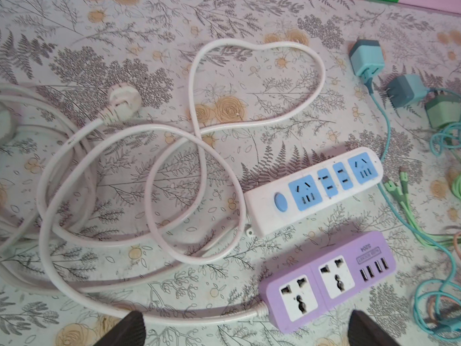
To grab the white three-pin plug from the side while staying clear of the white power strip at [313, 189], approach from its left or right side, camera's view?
Left.

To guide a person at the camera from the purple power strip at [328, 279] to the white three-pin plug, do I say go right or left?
Left.

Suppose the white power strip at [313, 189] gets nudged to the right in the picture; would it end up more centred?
No.

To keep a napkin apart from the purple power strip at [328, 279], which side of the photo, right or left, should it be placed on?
Left.

